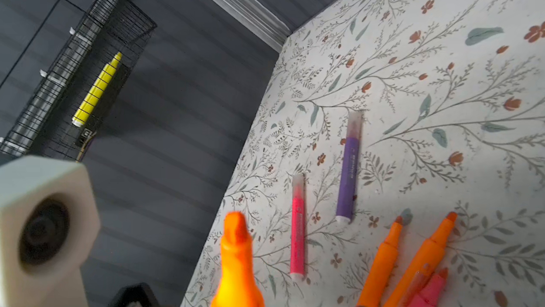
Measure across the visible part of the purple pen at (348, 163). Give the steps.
Physical size: about 13.4 cm
Edge pixels: (343, 222), (354, 111)
Apparent size = sqrt((354 - 343)^2 + (222 - 111)^2) = 112 px
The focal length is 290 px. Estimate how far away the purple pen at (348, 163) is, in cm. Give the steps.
Distance = focal length * physical size / apparent size = 290 * 13.4 / 112 = 34.7 cm
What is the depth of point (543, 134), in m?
0.20
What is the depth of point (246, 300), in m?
0.07
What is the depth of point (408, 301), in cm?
21.1
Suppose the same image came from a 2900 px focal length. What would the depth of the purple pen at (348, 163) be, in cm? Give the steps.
Distance = focal length * physical size / apparent size = 2900 * 13.4 / 112 = 347.0 cm
